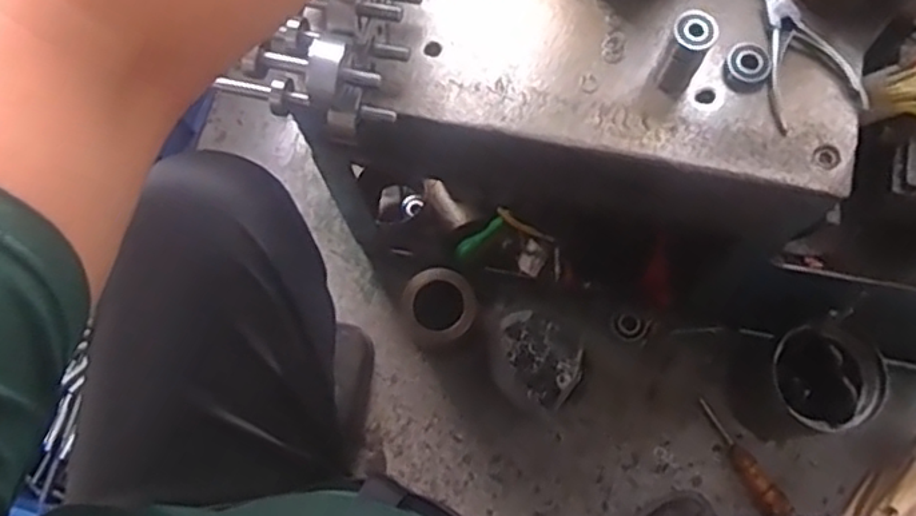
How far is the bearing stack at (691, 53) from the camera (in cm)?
57.8
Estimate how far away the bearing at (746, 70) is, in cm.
60.1
